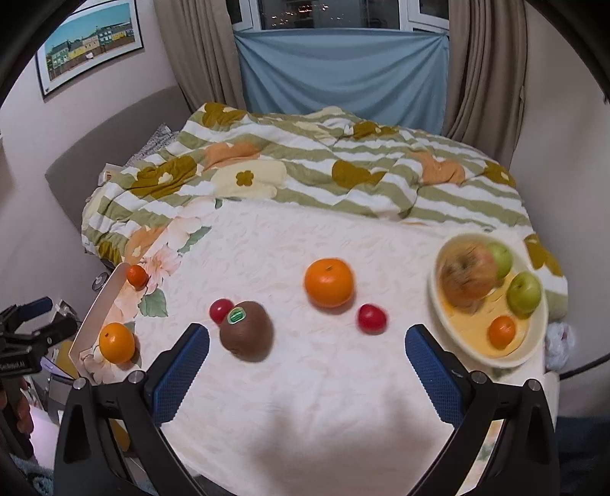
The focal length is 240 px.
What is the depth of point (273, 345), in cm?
24.6
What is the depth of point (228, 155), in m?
0.850
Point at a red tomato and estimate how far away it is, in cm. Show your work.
Location: (371, 317)
Opposite edges: (369, 334), (374, 305)
Apparent size = √((374 − 369)² + (334 − 305)²) = 29 px
Physical size ≈ 3.1 cm
Depth = focal length × physical size ÷ apparent size = 240 × 3.1 ÷ 29 = 25.7 cm
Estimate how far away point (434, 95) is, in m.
0.983
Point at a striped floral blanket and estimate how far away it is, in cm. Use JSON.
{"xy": [331, 159], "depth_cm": 74.5}
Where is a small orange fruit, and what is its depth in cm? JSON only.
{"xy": [136, 274], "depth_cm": 29.8}
